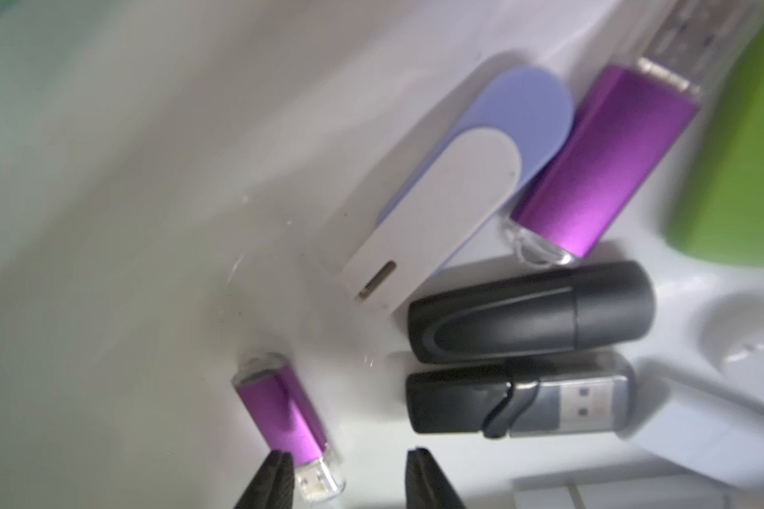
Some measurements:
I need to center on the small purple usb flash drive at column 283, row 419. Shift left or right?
left
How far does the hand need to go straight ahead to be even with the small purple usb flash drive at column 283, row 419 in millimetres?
19 mm
